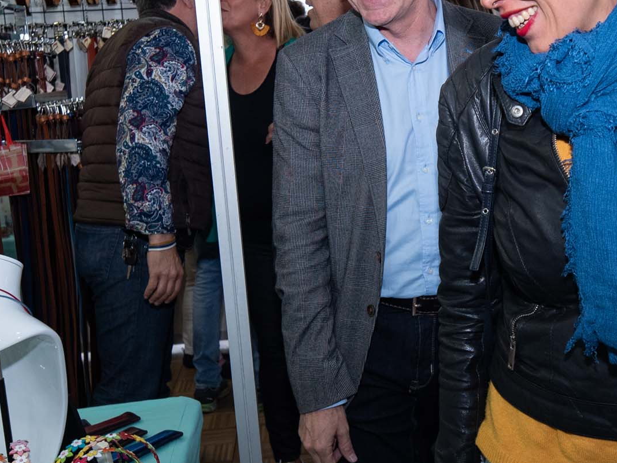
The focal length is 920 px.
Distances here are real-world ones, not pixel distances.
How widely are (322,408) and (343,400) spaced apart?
41 millimetres

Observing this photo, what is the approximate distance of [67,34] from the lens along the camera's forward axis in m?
3.86

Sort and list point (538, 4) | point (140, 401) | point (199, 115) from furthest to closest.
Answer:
point (199, 115), point (140, 401), point (538, 4)

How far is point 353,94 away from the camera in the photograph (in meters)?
1.63

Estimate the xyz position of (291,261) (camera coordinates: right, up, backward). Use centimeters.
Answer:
(-3, -5, -167)

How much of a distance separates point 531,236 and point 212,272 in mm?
2796

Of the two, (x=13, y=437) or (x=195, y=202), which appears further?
(x=195, y=202)

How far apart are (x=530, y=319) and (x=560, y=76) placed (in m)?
0.30

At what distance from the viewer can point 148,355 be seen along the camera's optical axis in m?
2.62

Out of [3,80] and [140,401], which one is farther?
[3,80]

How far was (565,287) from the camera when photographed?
1143 millimetres

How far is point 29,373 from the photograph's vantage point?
1707mm

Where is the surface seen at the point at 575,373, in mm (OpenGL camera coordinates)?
(305, -163, -1137)

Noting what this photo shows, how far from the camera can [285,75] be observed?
167cm

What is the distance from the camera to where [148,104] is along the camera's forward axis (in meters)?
2.38

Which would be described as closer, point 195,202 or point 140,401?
point 140,401

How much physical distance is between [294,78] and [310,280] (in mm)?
363

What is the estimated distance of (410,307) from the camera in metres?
1.67

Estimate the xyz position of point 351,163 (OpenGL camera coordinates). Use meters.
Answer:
(0.07, 0.12, -1.63)

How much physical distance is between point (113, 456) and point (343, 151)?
2.22 ft

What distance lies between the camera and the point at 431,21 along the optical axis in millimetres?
1693

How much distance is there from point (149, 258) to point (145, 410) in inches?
24.6

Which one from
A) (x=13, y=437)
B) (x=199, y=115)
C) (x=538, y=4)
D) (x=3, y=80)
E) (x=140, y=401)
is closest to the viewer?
(x=538, y=4)
